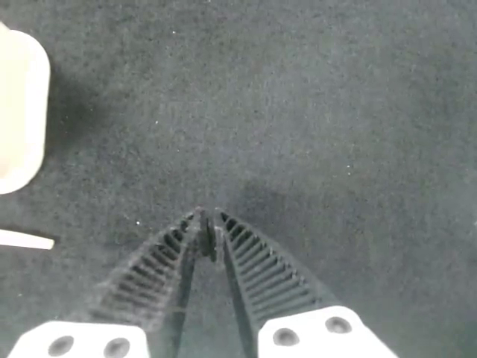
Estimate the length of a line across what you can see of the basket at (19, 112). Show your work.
Physical size ≈ 6.6 cm
Opposite edges: (25, 33), (25, 185)
Apparent size = 185 − 33 = 152 px
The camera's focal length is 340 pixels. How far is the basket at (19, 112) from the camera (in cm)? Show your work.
Distance from the camera = focal length × physical size ÷ apparent size = 340 × 6.6 ÷ 152 = 14.8 cm
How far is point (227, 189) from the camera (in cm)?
14.6
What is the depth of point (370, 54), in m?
0.155
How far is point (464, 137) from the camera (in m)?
0.153
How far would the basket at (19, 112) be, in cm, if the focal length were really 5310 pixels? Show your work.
Distance from the camera = focal length × physical size ÷ apparent size = 5310 × 6.6 ÷ 152 = 230.6 cm
